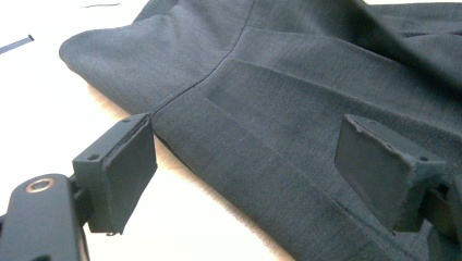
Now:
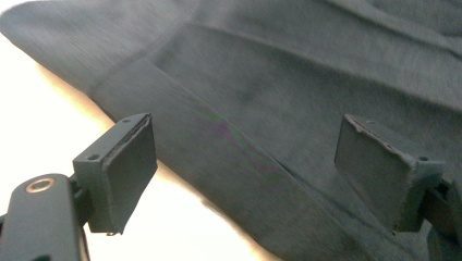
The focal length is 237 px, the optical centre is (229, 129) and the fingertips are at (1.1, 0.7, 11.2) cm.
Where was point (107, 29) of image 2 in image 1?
[158, 59]
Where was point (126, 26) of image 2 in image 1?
[176, 57]
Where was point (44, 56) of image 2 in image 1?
[103, 84]
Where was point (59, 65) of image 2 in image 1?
[117, 93]
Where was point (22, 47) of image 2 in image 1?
[82, 74]
